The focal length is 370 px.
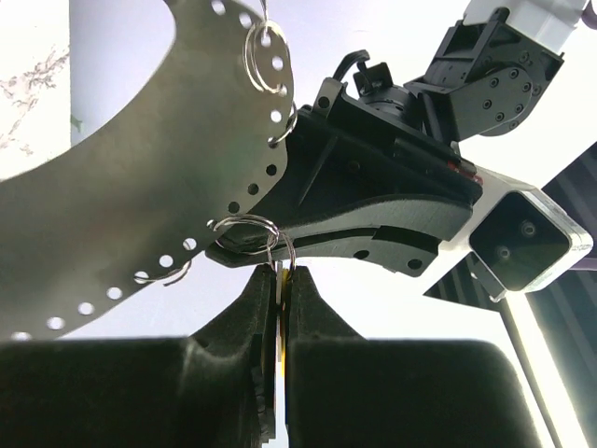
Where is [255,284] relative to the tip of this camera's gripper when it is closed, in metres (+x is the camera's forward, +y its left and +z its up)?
(-0.035, 0.009, 0.002)

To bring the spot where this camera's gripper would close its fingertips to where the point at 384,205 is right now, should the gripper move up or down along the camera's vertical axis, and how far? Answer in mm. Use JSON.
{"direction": "up", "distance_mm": 29}

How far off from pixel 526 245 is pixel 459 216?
41 millimetres

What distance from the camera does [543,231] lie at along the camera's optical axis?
17.4 cm

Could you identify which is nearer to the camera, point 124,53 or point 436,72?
point 436,72

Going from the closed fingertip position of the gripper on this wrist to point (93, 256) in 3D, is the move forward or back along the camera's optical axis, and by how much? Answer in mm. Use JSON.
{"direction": "back", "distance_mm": 24}

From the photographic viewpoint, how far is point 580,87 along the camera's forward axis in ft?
1.784

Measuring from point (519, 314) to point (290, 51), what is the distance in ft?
2.846

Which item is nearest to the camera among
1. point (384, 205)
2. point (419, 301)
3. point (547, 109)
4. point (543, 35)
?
point (384, 205)

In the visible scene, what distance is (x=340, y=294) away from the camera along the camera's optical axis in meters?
0.839

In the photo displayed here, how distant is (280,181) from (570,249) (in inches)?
5.32

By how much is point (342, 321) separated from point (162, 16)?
0.624 meters

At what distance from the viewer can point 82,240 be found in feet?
0.399

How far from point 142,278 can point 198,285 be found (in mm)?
694

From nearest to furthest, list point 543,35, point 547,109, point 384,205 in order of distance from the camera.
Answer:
point 384,205 → point 543,35 → point 547,109

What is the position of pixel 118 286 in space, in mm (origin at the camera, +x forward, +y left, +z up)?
(133, 67, -22)

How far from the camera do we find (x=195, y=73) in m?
0.118

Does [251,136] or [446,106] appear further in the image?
[446,106]

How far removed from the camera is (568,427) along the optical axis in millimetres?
767

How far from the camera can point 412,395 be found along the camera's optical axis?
0.102ft

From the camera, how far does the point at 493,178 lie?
19.0 cm

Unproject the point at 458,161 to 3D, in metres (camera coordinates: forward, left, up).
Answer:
(0.177, -0.076, 0.032)

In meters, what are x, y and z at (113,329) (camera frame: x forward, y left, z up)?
(0.673, 0.349, -0.191)

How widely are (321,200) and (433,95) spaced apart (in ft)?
0.446

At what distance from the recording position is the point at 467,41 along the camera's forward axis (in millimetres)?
246

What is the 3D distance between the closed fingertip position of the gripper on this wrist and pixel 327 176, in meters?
0.049

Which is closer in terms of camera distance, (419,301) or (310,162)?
(310,162)
